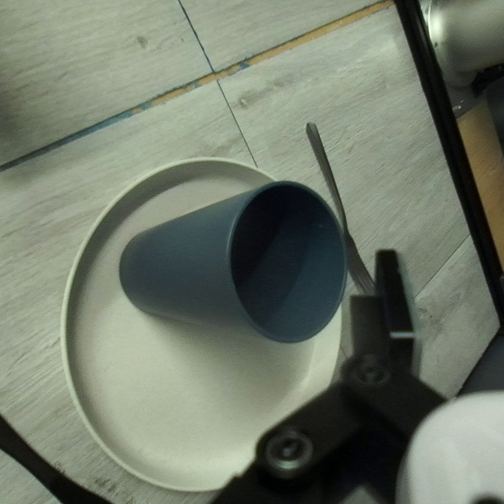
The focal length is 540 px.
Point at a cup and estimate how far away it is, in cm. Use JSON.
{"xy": [225, 277], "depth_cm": 26.9}
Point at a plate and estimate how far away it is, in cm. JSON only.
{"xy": [183, 387], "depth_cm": 41.0}
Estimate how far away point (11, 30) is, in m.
0.335
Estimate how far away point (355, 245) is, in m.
0.564
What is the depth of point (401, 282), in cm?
13.2
